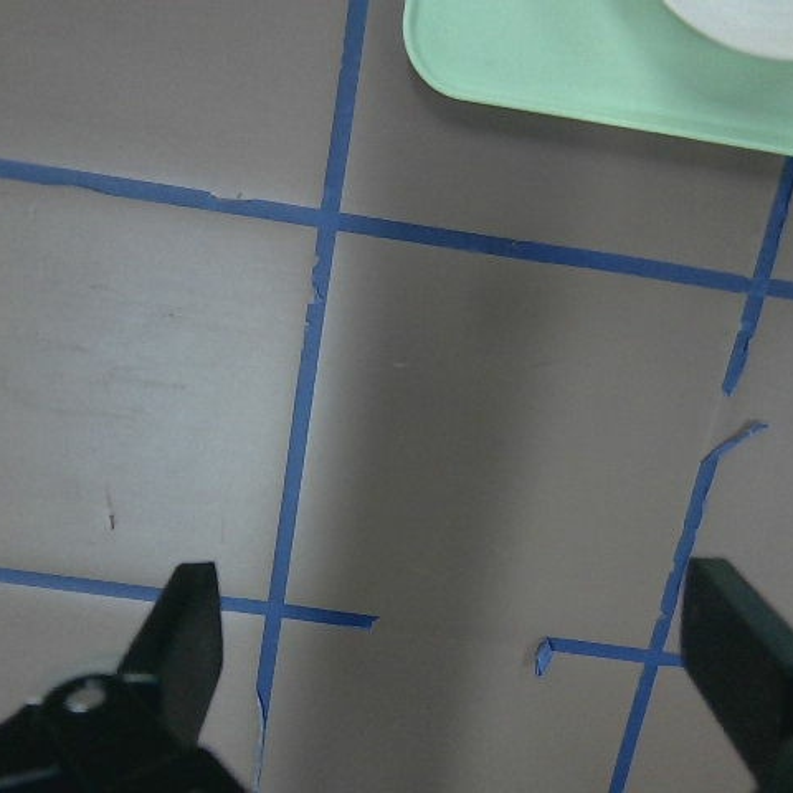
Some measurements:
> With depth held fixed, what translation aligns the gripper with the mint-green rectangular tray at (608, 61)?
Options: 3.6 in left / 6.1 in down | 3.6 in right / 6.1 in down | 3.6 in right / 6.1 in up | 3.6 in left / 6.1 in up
3.6 in right / 6.1 in up
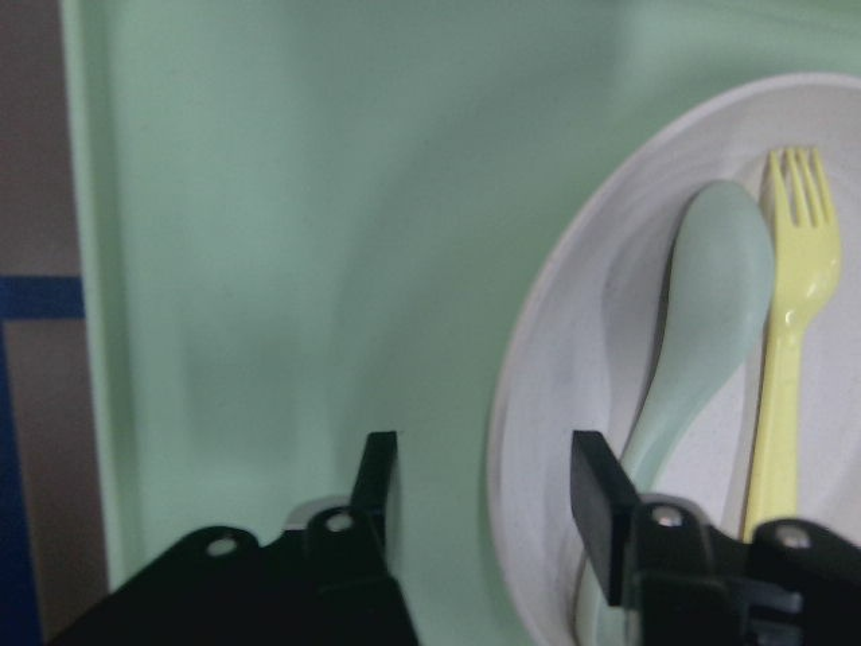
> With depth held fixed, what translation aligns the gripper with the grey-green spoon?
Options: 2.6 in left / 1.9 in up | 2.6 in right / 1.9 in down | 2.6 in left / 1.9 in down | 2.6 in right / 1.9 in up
2.6 in right / 1.9 in up
